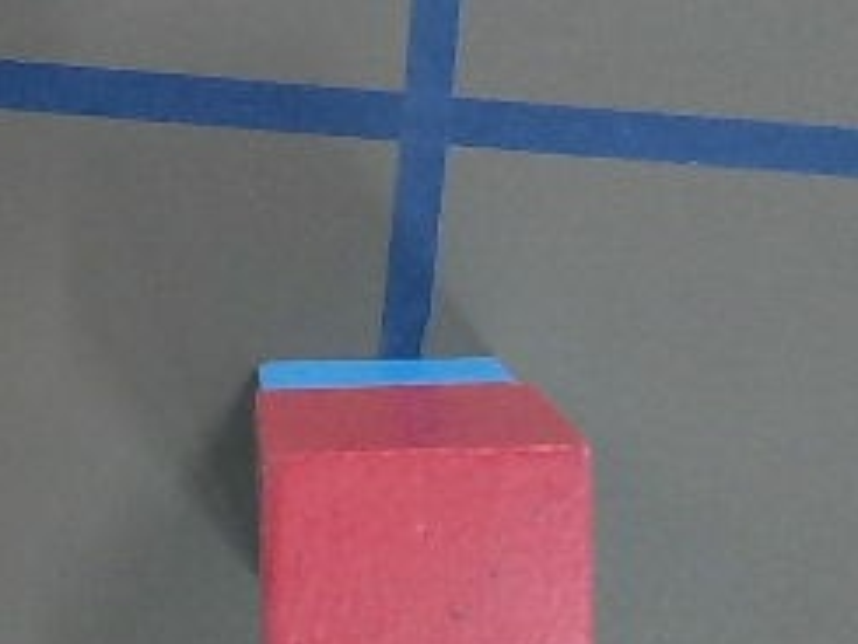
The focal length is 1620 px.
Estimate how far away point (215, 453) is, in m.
0.341
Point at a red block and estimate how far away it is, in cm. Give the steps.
Pixel: (425, 505)
Endpoints: (266, 584), (591, 573)
Span in pixels = sqrt((591 - 266)^2 + (584 - 573)^2) = 325 px
True span ≈ 5.0 cm
Depth = focal length * true span / span in pixels = 1620 * 5.0 / 325 = 24.9 cm
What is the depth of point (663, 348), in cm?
34.0
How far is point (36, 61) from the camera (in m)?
0.329
